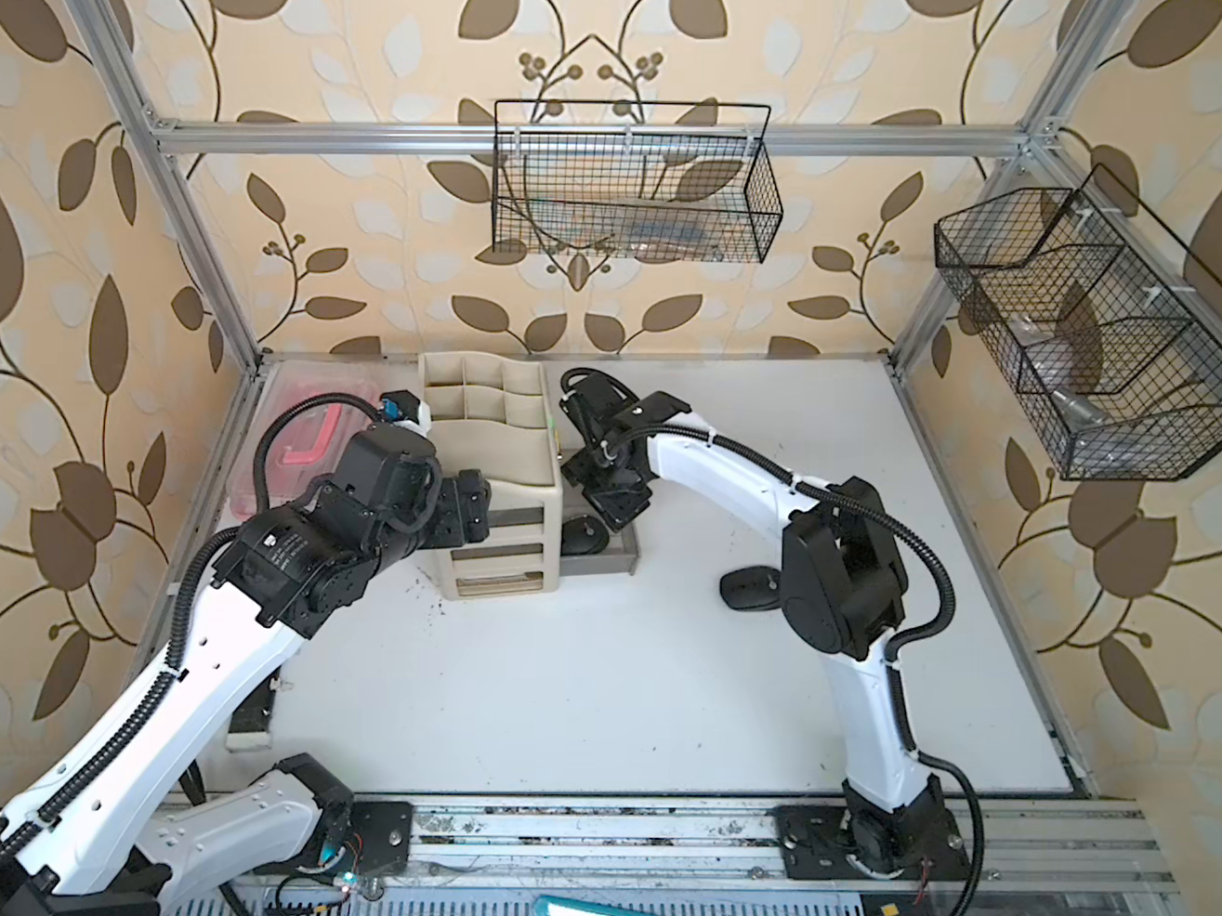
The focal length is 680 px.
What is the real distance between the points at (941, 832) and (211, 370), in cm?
120.8
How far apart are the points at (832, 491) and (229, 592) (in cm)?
46.9
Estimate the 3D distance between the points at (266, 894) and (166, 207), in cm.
90.1
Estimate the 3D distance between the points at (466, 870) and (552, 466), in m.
0.442
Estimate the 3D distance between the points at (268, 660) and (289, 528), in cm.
8.7
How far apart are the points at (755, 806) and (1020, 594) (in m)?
0.510
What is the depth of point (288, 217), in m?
1.056
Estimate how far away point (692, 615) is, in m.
0.919
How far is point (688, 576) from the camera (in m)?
0.949
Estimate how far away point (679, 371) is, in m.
1.224
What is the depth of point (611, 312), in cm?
120.9
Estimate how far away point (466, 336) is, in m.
1.234
